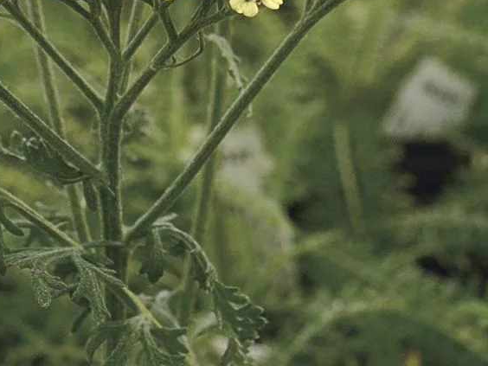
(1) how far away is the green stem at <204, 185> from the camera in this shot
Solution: 30.5 centimetres
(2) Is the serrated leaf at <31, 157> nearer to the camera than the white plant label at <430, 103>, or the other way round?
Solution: the serrated leaf
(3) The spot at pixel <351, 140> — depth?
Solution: 51.8 centimetres
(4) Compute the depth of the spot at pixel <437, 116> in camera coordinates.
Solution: 49.3 centimetres
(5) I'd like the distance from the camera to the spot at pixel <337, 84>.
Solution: 56.6 centimetres
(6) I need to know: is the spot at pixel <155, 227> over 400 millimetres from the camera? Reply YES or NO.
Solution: NO
